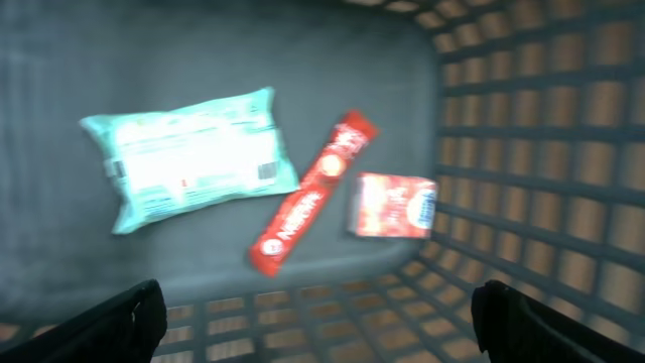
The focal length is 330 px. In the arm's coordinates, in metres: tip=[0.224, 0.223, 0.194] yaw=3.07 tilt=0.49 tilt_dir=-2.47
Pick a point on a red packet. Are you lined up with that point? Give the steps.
Red packet: at (355, 132)
Spot straight below the gripper: (241, 197)
Offset right in the picture ≈ 0.098 m
Offset up in the picture ≈ 0.051 m
Picture right, in the arm's axes = (cos(yaw), sin(yaw)) = (cos(3.07), sin(3.07)) = (-0.997, 0.072)
Picture up, in the arm's axes = (-sin(yaw), cos(yaw)) = (-0.072, -0.997)
Move = offset right * picture right + offset up * picture up = 0.098 * (-0.997, 0.072) + 0.051 * (-0.072, -0.997) = (-0.101, -0.044) m
Goal = tip + move = (0.224, 0.223) + (-0.101, -0.044) = (0.123, 0.179) m
Distance to move = sqrt((-0.101)^2 + (-0.044)^2) = 0.110 m
Lined up (within 0.02 m)? 0.110 >= 0.02, so no
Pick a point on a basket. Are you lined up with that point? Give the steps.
Basket: at (511, 76)
Spot straight below the gripper: (241, 197)
Offset right in the picture ≈ 0.187 m
Offset up in the picture ≈ 0.094 m
Picture right, in the arm's axes = (cos(yaw), sin(yaw)) = (cos(3.07), sin(3.07)) = (-0.997, 0.072)
Picture up, in the arm's axes = (-sin(yaw), cos(yaw)) = (-0.072, -0.997)
Move = offset right * picture right + offset up * picture up = 0.187 * (-0.997, 0.072) + 0.094 * (-0.072, -0.997) = (-0.193, -0.080) m
Goal = tip + move = (0.224, 0.223) + (-0.193, -0.080) = (0.031, 0.143) m
Distance to move = sqrt((-0.193)^2 + (-0.080)^2) = 0.209 m
Lined up (within 0.02 m)? 0.209 >= 0.02, so no
